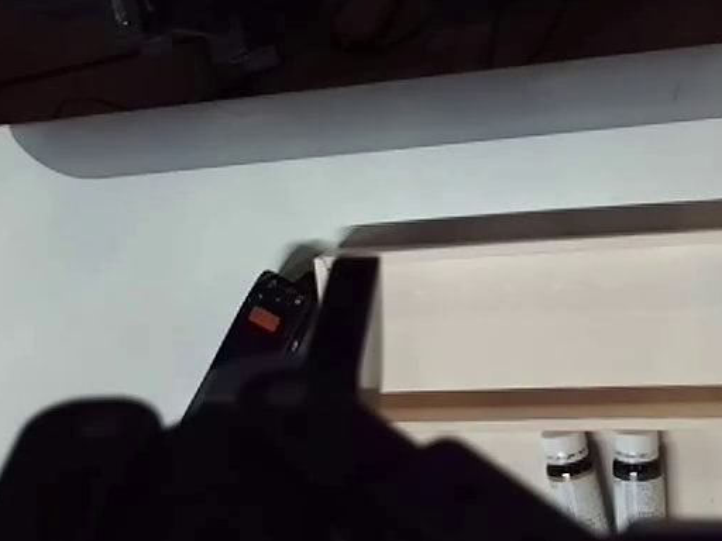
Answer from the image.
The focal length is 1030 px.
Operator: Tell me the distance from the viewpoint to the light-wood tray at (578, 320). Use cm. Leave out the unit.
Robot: 50.5
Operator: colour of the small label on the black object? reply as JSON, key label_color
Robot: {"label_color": "orange-red"}
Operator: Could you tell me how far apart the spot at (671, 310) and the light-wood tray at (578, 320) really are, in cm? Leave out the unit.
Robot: 4.6
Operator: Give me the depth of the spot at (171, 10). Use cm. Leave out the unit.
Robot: 54.6
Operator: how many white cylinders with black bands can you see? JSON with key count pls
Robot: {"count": 2}
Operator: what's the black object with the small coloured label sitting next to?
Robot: the light-wood tray
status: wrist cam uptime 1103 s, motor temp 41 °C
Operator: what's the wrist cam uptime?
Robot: The wrist cam uptime is 1103 s.
